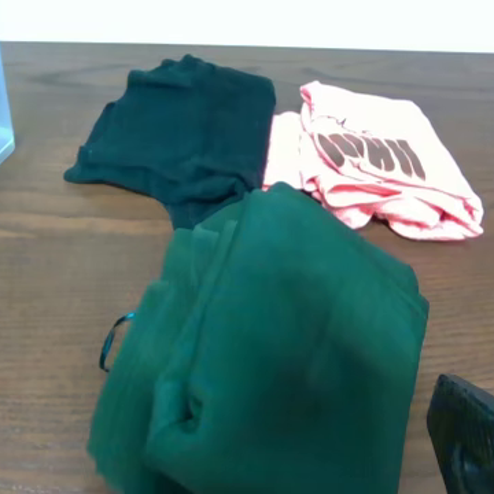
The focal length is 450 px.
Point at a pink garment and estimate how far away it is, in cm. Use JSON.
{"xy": [357, 151], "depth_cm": 32.3}
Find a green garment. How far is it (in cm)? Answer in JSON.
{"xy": [254, 404], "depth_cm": 16.9}
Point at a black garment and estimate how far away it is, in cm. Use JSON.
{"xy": [174, 146], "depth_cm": 36.5}
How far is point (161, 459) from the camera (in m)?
0.156
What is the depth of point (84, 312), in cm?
27.1
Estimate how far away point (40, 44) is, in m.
0.546
